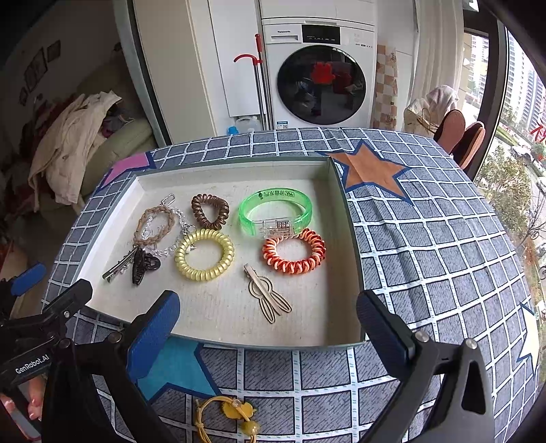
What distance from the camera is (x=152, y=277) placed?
19.3 cm

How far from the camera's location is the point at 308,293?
0.560ft

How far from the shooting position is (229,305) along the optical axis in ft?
0.557

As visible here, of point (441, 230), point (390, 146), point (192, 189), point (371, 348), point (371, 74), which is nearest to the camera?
point (371, 348)

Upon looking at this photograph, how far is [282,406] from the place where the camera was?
0.116m

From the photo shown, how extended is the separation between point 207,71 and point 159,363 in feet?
3.488

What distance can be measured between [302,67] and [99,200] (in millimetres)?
1084

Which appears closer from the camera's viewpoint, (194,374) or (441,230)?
(194,374)

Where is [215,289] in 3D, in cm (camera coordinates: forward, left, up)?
(18.0, 4.6, -5.1)

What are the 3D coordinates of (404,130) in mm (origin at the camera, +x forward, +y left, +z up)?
(763, -664, 493)

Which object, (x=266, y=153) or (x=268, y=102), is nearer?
(x=266, y=153)

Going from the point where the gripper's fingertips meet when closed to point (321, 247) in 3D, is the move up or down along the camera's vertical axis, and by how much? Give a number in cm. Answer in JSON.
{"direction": "up", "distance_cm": 2.3}

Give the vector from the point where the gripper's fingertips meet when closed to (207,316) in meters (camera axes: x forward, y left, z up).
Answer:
(0.036, 0.052, -0.035)

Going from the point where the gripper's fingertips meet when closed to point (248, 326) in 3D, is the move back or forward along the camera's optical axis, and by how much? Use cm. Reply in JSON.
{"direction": "forward", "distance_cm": 2.8}

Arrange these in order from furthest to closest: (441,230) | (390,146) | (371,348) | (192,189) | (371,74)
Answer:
(371,74) > (390,146) > (192,189) > (441,230) > (371,348)

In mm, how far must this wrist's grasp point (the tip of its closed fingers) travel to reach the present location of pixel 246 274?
62

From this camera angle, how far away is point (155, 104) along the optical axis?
789 mm

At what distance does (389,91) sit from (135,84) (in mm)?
1403

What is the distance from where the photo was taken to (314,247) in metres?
0.188

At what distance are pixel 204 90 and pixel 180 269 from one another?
2.946ft

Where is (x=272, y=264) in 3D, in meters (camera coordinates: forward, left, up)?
(0.185, -0.005, -0.028)

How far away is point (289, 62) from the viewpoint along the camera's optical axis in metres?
0.822

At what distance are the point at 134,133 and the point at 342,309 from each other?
3.595 feet

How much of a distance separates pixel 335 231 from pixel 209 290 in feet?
0.448

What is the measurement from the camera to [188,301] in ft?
0.571

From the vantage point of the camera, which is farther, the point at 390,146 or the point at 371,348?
the point at 390,146

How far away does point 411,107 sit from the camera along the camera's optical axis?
2.102 ft
